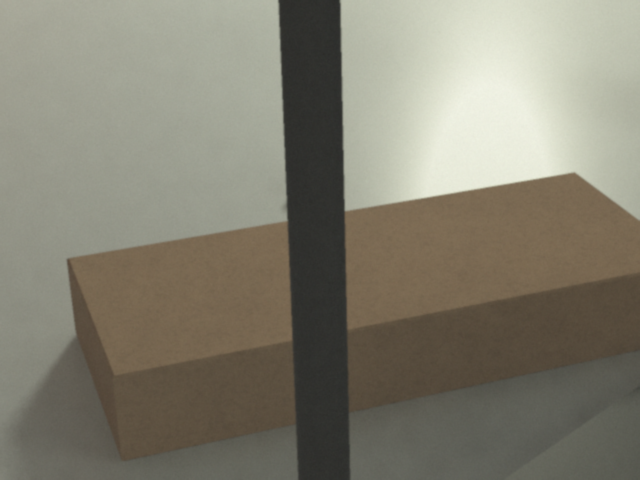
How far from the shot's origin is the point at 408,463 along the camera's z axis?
417mm

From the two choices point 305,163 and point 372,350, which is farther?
point 372,350

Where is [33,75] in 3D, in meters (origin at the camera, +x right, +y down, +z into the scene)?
(-0.165, -0.095, 0.766)

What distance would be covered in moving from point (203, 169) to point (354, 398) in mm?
222

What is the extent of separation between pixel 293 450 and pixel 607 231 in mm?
149

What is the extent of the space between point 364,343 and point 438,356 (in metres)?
0.029

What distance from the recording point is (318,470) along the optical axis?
31.7 cm

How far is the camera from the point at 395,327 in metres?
0.435

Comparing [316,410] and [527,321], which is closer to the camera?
[316,410]

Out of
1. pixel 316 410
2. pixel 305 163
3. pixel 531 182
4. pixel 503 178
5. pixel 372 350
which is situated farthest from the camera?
pixel 503 178

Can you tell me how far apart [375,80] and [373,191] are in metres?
0.152

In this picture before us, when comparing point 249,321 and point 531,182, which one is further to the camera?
point 531,182

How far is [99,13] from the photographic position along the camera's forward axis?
87.7 cm

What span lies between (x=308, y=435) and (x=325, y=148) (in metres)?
0.073

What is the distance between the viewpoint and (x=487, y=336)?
44.9 centimetres

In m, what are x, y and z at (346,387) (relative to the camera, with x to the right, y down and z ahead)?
(0.006, 0.035, 0.312)

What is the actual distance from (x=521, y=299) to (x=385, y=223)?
7.4cm

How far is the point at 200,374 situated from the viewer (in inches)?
16.44

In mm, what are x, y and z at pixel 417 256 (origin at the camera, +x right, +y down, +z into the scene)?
(35, 6, 475)

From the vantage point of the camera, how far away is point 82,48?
0.810 metres

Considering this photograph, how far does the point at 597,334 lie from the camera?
464mm

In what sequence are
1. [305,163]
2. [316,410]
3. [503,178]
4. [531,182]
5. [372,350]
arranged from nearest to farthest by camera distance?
[305,163] < [316,410] < [372,350] < [531,182] < [503,178]

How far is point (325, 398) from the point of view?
0.308 meters
